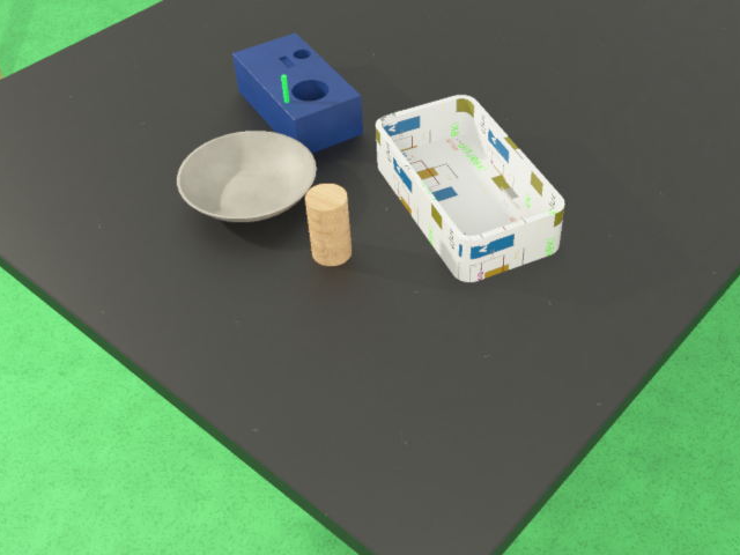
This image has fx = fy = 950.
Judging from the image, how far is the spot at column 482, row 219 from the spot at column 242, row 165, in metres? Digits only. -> 0.309
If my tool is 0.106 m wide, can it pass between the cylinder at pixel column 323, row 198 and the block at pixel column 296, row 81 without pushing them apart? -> Yes.
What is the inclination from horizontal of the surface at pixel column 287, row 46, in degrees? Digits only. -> 0
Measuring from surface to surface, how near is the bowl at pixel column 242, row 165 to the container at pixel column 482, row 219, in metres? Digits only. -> 0.079
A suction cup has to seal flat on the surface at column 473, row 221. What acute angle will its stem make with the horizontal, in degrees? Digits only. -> 90
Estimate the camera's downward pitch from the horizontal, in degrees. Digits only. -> 46
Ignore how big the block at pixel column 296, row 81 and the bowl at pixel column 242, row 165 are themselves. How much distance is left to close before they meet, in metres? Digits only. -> 0.006
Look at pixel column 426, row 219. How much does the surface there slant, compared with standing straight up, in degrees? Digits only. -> 0
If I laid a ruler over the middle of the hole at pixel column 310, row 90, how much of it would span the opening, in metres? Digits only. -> 0.047
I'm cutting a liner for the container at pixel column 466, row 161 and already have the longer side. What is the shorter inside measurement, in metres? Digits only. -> 0.121
